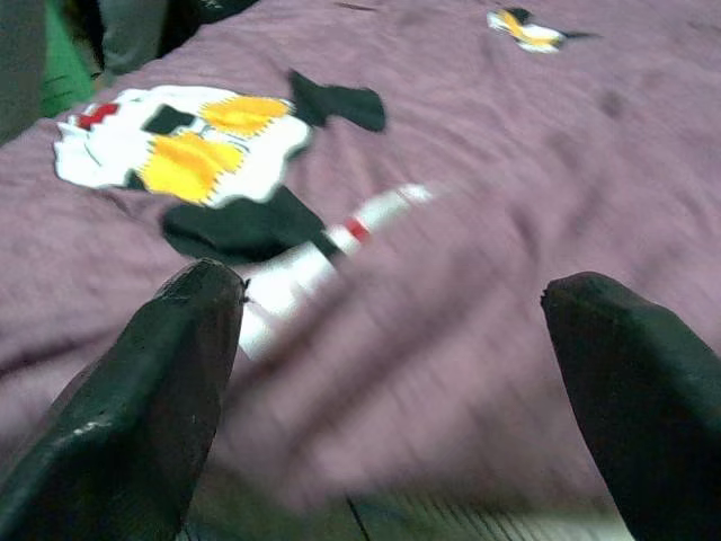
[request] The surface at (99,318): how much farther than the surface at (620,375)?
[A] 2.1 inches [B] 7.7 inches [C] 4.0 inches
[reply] C
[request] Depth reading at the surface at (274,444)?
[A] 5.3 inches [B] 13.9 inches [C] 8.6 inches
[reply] A
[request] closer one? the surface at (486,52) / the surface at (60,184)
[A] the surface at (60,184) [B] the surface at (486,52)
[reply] A
